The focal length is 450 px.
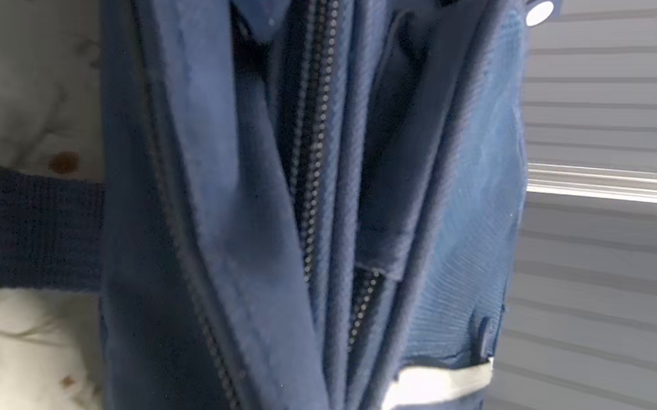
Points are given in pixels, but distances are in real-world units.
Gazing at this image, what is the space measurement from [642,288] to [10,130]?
0.871m

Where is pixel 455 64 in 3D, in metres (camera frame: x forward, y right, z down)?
(0.104, 0.028, -0.029)

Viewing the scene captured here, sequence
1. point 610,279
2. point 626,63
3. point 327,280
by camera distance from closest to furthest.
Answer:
point 327,280 < point 626,63 < point 610,279

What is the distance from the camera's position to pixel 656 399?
67.8 centimetres

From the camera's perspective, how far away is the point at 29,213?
106 millimetres

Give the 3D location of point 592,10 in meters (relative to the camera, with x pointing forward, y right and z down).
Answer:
(0.538, 0.304, -0.210)

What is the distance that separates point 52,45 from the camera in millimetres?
113

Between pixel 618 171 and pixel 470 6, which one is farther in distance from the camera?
pixel 618 171

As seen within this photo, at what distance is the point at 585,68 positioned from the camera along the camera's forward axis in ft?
2.015

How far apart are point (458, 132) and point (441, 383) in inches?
3.99

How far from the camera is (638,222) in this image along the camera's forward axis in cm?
77.5

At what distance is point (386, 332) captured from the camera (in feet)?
0.322

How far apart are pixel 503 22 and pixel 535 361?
77.2cm

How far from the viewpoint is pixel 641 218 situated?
776 millimetres

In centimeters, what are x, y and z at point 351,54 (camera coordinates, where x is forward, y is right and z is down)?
(8.7, 0.4, -2.7)

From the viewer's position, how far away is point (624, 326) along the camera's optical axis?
0.726 metres

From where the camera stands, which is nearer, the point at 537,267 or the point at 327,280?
the point at 327,280

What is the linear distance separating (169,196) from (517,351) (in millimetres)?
817

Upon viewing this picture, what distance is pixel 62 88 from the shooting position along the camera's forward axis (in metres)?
0.116

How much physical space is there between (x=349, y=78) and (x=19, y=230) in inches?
3.32

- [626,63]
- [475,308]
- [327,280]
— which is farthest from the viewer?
[626,63]

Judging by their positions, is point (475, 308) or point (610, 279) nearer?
point (475, 308)
